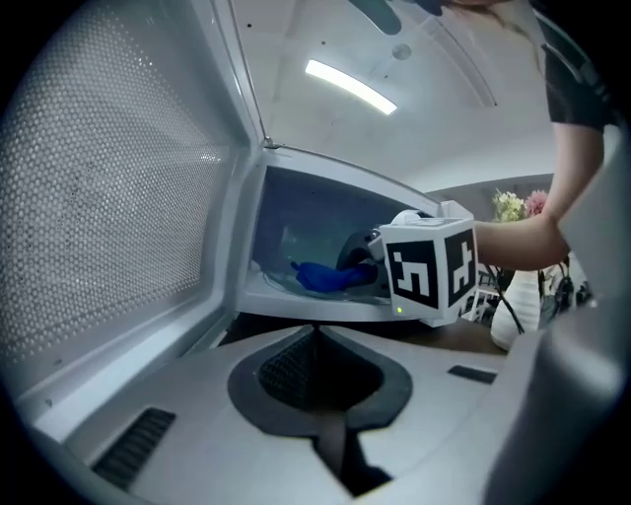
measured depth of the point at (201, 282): 11.1 centimeters.
